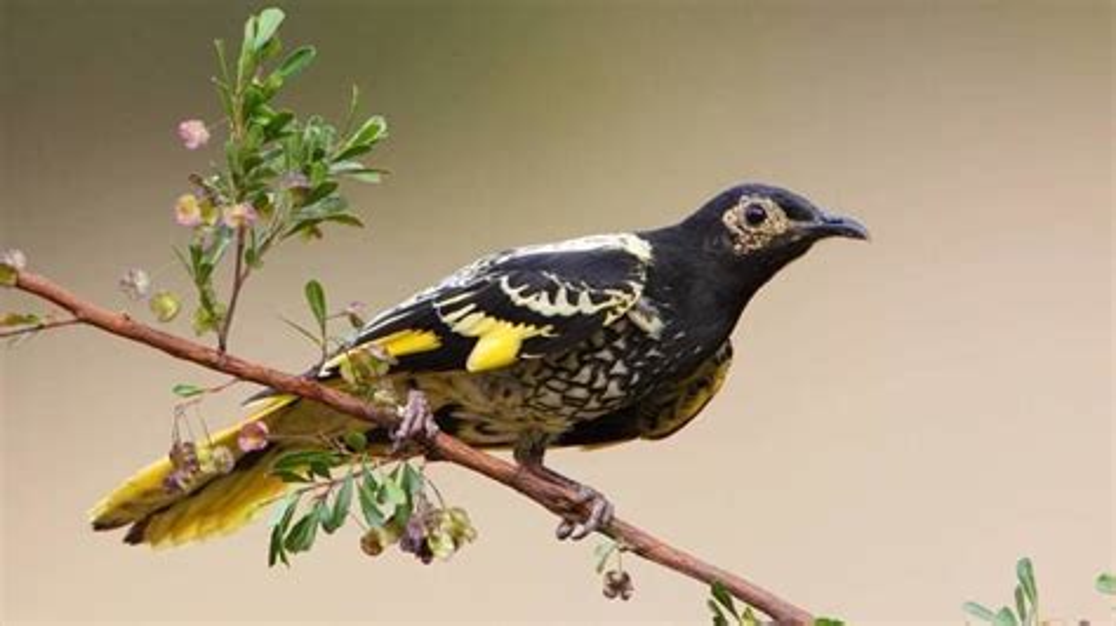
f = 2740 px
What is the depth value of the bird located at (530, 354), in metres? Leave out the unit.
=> 0.673
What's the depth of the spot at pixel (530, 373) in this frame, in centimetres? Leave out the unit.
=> 69.6
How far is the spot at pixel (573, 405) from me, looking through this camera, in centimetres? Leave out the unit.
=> 69.9
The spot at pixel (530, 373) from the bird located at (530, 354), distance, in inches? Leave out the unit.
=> 0.9
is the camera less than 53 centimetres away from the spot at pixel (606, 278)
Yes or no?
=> No.
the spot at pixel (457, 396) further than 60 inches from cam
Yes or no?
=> No.
